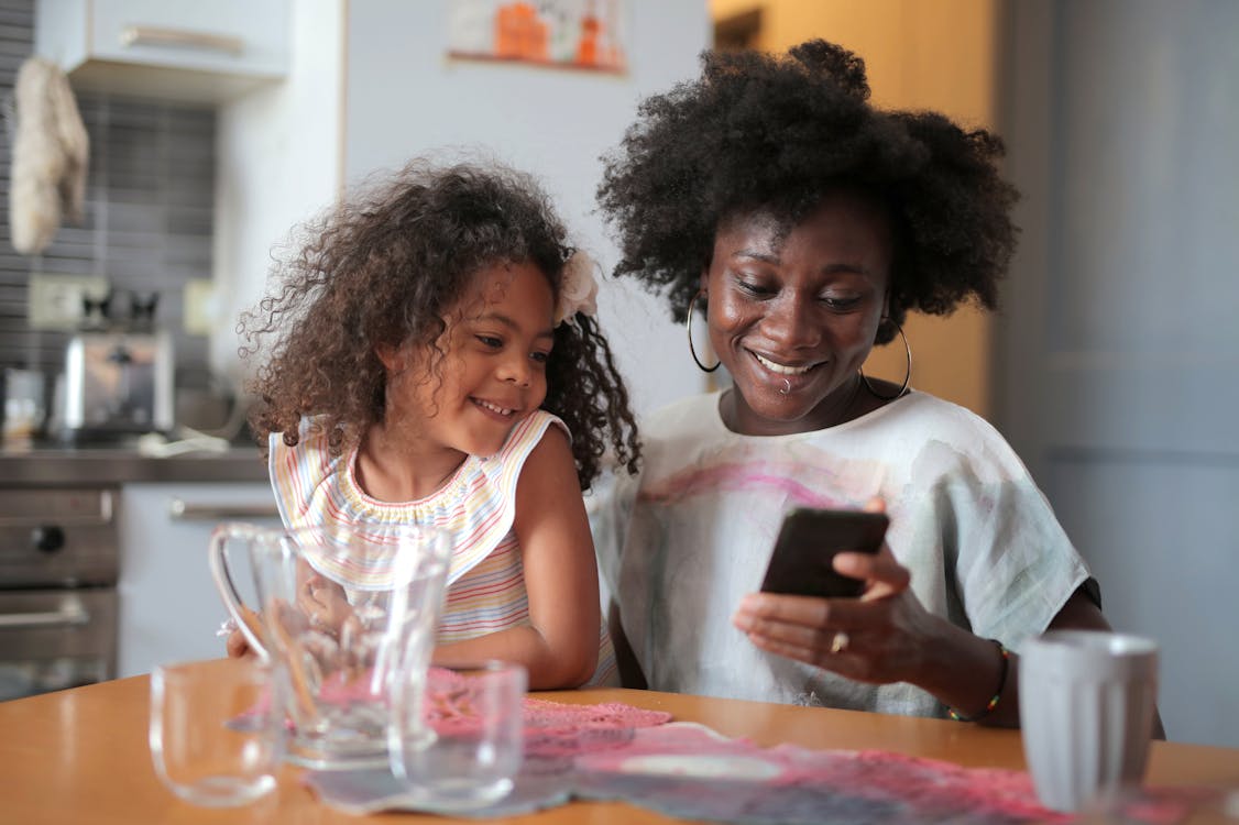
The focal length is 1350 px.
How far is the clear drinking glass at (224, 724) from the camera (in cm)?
78.2
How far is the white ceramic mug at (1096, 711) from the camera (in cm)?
77.7
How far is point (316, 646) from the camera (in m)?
0.88
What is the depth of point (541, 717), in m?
0.95
